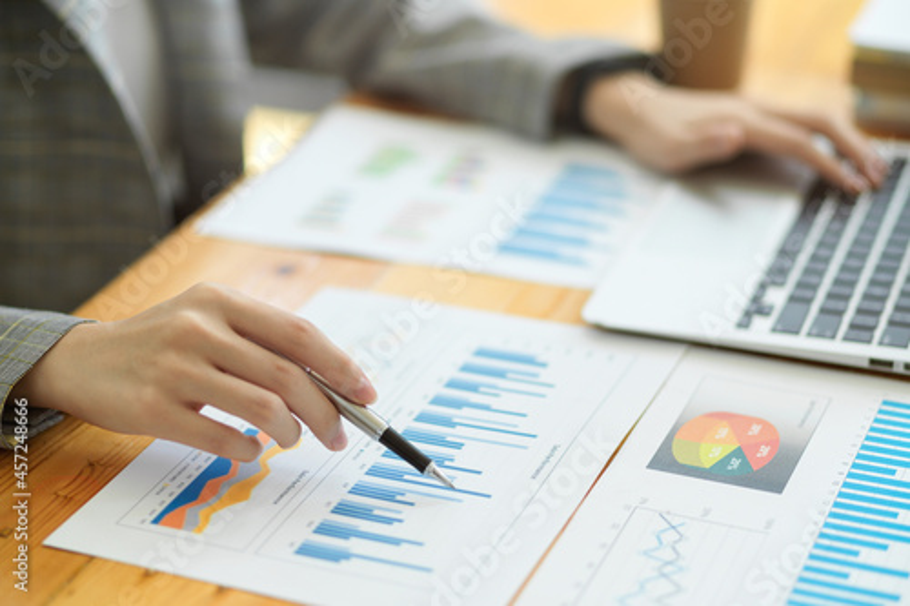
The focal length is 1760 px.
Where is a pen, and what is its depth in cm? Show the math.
Location: (379, 430)
Edges: (304, 370), (454, 486)
Apparent size = √((454 - 304)² + (486 - 370)²) = 190 px
True size ≈ 9.5 cm
Depth = focal length × true size / apparent size = 1760 × 9.5 / 190 = 88.0 cm
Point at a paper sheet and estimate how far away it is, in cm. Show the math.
Location: (381, 505)
Edges: (48, 543), (681, 352)
Apparent size = √((681 - 48)² + (543 - 352)²) = 661 px
True size ≈ 33.1 cm
Depth = focal length × true size / apparent size = 1760 × 33.1 / 661 = 88.1 cm
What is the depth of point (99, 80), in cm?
116.6
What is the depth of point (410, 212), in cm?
115.7
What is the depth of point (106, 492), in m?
0.88
